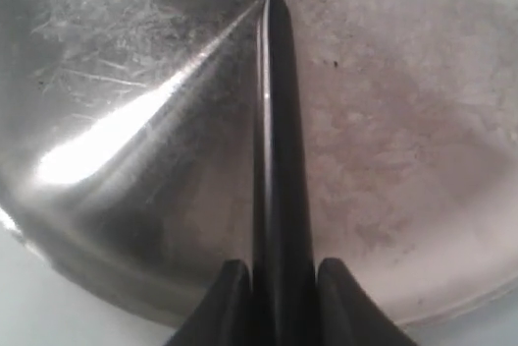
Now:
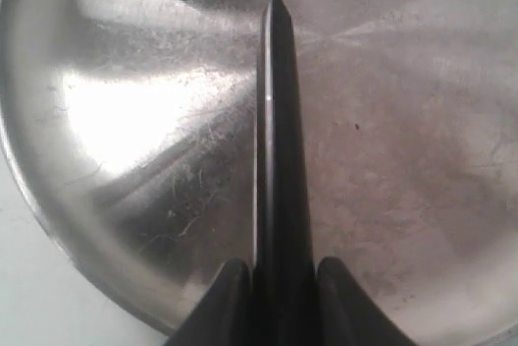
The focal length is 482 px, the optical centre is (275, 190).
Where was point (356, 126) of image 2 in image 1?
[335, 63]
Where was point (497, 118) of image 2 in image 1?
[493, 39]
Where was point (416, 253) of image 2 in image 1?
[413, 198]
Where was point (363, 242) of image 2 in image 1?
[353, 191]
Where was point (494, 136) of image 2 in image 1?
[492, 59]
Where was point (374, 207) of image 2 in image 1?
[362, 152]
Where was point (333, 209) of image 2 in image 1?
[316, 159]
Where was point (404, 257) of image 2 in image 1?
[400, 203]
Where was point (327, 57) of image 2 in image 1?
out of view
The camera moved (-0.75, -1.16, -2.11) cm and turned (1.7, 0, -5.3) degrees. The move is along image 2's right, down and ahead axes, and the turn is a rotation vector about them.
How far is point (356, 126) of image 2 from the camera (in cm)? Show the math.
Match in image 1: (335, 63)
Lens distortion: small
Corrected for the turn = (335, 63) rotated by (-1.7, 0, 5.3) degrees = (345, 84)
Parallax in y = 84 - 126 = -42 px
Pixels from centre = 84 - 190 = -106 px
Depth = (focal length · move down - pixels from centre · move ahead) / parallax = (482 · (-1.16) - (-106) · (-2.11)) / (-42) = (-559.12 - 223.66) / (-42) = -782.78 / (-42) = 18.6 cm
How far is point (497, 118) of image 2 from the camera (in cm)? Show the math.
Match in image 1: (493, 39)
Lens distortion: small
Corrected for the turn = (493, 39) rotated by (-1.7, 0, 5.3) degrees = (503, 75)
Parallax in y = 75 - 118 = -43 px
Pixels from centre = 75 - 190 = -115 px
Depth = (focal length · move down - pixels from centre · move ahead) / parallax = (482 · (-1.16) - (-115) · (-2.11)) / (-43) = (-559.12 - 242.65) / (-43) = -801.77 / (-43) = 18.6 cm
